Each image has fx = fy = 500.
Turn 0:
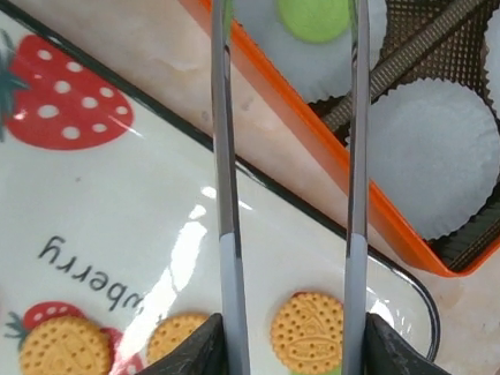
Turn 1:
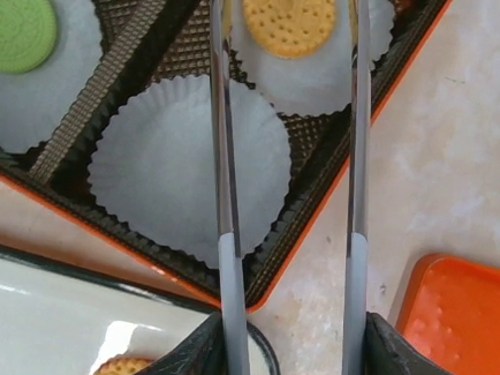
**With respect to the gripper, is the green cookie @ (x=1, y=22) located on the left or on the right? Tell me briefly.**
left

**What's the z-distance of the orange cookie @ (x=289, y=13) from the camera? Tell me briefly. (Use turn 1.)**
Estimated at 25 centimeters.

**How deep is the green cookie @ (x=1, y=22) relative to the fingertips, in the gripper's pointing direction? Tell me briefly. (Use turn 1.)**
About 14 centimeters, forward only.

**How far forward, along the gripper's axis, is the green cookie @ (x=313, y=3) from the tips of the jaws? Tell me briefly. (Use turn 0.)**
About 21 centimeters.

